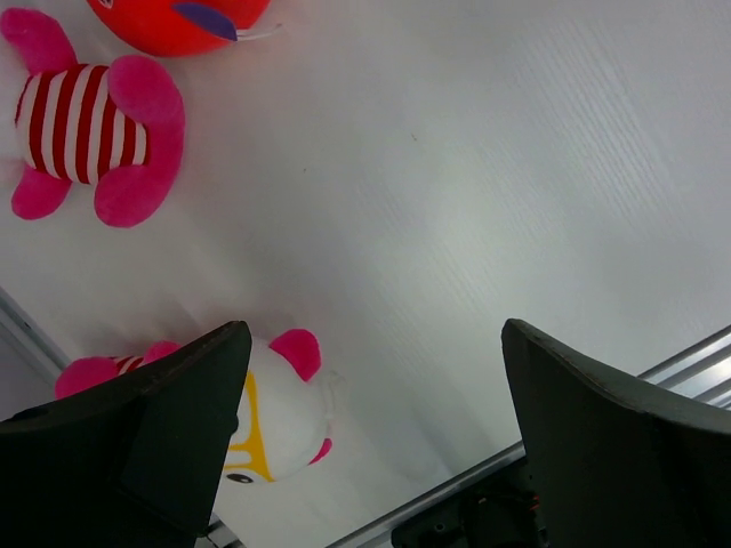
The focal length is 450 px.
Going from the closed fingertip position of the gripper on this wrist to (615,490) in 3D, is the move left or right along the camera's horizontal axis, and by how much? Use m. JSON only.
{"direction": "right", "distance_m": 0.042}

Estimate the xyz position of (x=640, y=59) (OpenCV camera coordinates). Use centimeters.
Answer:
(19.1, -15.2, 31.3)

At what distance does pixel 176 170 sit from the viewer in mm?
319

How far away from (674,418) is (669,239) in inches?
13.41

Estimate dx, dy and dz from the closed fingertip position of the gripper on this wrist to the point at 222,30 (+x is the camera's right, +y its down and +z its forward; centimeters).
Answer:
(-8.4, -15.5, 9.7)

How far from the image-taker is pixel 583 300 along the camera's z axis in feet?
1.187

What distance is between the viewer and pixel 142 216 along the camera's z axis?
0.296m

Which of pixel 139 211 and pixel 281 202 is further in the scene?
pixel 281 202

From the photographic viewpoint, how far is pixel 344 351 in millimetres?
378

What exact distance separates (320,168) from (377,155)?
4.4 cm

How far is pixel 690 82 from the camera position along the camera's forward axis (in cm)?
31.6

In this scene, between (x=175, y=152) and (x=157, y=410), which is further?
(x=175, y=152)

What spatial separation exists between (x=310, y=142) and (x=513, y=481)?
0.345m

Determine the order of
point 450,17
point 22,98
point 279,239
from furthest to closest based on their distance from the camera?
1. point 279,239
2. point 450,17
3. point 22,98

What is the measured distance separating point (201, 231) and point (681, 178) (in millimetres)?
372

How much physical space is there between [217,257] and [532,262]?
0.252m

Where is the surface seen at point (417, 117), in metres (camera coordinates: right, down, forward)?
(0.034, -0.116, 0.327)

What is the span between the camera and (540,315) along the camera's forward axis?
366 mm

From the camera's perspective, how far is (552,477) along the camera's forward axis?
0.346ft

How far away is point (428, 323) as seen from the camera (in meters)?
0.370

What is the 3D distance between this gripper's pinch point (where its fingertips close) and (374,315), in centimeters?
22.0

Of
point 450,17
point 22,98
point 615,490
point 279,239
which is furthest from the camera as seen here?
point 279,239

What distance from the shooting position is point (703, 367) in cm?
37.5

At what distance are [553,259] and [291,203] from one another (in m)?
0.211

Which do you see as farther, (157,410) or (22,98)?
(22,98)

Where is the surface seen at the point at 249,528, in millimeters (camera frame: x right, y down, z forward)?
(-119, 247, 431)

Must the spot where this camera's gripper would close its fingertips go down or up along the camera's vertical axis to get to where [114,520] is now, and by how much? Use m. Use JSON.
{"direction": "down", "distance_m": 0.023}
